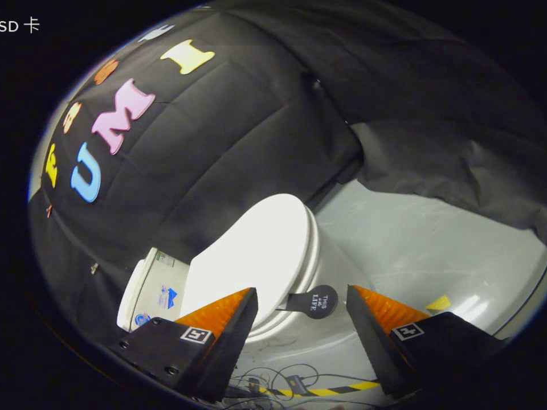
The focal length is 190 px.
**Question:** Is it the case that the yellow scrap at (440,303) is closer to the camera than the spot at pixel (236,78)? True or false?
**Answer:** true

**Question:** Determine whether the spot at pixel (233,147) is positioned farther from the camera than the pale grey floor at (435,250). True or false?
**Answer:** true

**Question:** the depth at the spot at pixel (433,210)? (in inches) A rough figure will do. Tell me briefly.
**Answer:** In this image, the depth of the spot at pixel (433,210) is roughly 18 inches.

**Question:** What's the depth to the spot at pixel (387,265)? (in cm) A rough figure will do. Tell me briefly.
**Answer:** In camera coordinates, the spot at pixel (387,265) has a depth of 47 centimeters.

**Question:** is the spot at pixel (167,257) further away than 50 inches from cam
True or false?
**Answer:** false

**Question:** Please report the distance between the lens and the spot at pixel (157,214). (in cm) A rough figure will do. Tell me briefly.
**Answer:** Looking through the camera, the spot at pixel (157,214) is about 79 centimeters away.

